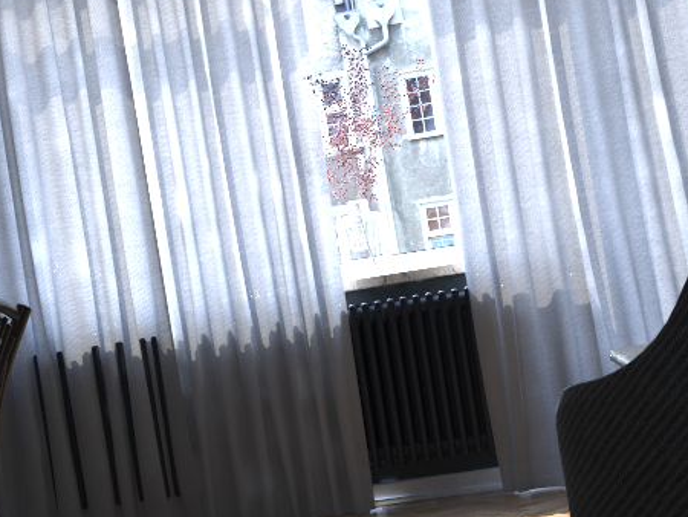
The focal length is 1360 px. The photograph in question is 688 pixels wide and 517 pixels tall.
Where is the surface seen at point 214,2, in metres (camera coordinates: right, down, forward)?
(-0.47, -0.91, 4.93)

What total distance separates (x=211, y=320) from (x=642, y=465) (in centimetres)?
353

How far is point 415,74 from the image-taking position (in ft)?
17.2

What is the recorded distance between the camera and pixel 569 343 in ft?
15.6

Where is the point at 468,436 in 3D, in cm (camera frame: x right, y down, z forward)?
(45, 64, 486)

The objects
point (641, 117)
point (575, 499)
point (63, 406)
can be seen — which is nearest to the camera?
point (575, 499)

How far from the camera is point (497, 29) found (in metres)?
4.77

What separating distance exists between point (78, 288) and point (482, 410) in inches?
61.0

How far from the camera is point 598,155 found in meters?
4.75

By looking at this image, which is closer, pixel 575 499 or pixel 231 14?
pixel 575 499

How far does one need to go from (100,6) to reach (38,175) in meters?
0.65

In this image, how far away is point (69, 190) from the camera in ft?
16.5

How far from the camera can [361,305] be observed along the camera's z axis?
4.87 metres

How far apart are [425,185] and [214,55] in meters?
0.95

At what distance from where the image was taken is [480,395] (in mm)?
4803

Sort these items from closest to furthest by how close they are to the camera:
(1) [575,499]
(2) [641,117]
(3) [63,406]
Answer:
(1) [575,499] < (2) [641,117] < (3) [63,406]

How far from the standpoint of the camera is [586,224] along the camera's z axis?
4.70 metres

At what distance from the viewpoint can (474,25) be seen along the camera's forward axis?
4.79 metres

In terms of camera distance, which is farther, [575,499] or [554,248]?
[554,248]

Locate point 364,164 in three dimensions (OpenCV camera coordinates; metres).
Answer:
(0.07, -0.35, 5.14)

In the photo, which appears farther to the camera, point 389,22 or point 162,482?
point 389,22

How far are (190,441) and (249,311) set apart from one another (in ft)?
1.73

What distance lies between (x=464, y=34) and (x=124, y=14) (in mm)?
1229
